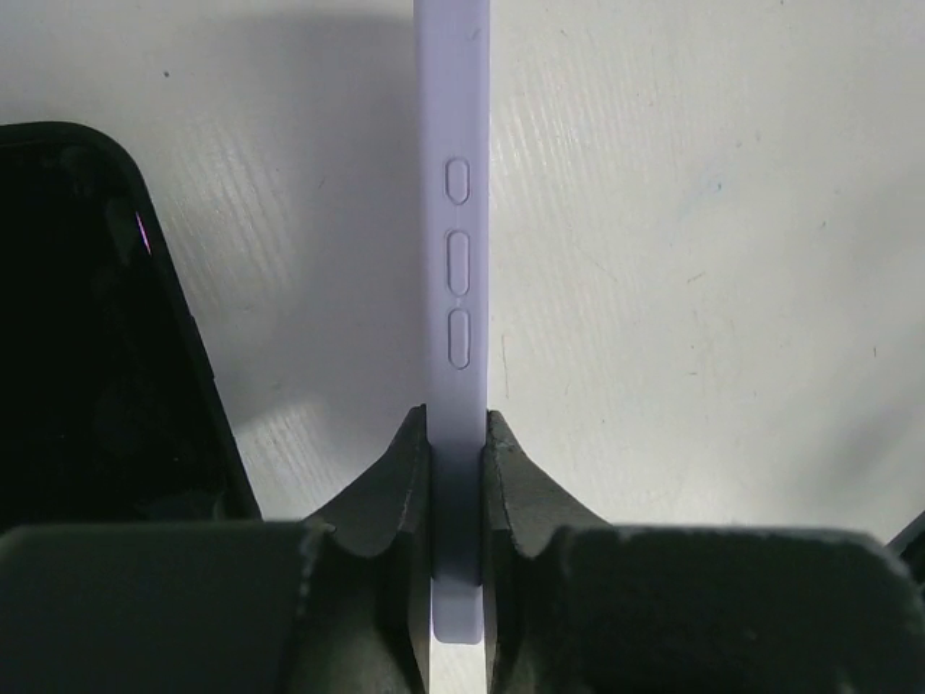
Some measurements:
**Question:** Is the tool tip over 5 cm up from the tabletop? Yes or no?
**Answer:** no

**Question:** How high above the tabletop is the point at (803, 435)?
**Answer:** 0.0 cm

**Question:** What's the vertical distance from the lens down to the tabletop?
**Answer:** 16.2 cm

